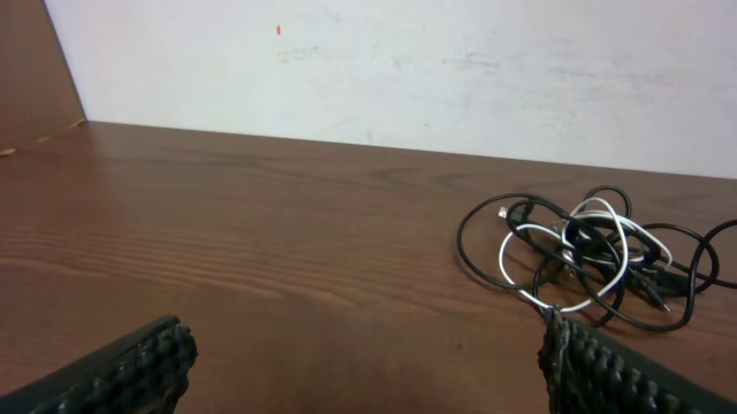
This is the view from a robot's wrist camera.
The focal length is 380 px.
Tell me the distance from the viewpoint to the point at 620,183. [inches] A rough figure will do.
Maybe 21 inches.
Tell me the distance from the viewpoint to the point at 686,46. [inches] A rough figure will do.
Roughly 20 inches from the viewpoint.
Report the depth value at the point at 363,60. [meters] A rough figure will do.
0.55 meters from the camera.
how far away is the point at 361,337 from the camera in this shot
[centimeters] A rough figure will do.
Somewhere near 29 centimeters.
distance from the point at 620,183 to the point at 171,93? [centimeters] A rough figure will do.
roughly 71 centimeters
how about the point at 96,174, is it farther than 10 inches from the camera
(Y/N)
Y
